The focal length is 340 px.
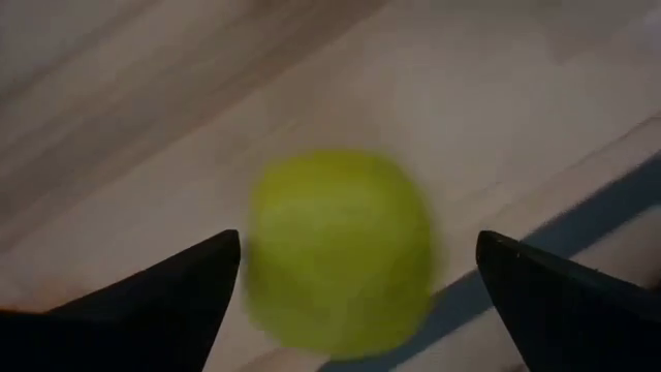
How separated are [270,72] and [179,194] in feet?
0.22

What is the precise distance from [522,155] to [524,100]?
2.5 cm

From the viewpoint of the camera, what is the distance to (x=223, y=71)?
139 mm

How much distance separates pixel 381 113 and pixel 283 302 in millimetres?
89

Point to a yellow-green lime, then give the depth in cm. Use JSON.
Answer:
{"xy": [339, 253], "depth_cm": 11.5}

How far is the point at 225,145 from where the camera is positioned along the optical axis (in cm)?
14.7

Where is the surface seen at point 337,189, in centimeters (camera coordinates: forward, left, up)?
(11.7, -0.2, 0.0)

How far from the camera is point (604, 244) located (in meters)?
0.17

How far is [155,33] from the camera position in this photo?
133 mm

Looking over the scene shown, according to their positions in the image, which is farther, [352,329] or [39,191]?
[39,191]

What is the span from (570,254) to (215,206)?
0.18m

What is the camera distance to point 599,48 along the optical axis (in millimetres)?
148

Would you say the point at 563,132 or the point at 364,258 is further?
the point at 563,132

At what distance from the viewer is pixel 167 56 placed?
0.446 ft

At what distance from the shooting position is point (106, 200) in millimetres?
150

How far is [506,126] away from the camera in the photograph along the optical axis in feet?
0.51

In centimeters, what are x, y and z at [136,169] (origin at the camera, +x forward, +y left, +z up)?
(14.7, 8.7, 0.8)

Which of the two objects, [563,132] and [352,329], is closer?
[352,329]
